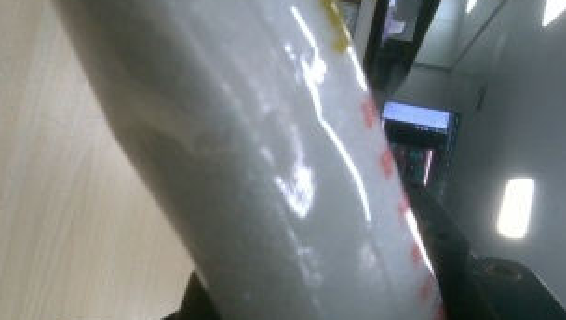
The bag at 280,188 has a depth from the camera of 2.2 in.
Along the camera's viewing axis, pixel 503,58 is 150.9 in out.
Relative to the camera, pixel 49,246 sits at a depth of 10.8 in.
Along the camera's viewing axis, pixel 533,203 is 125.6 in out.
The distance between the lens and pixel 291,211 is 2.2 in.
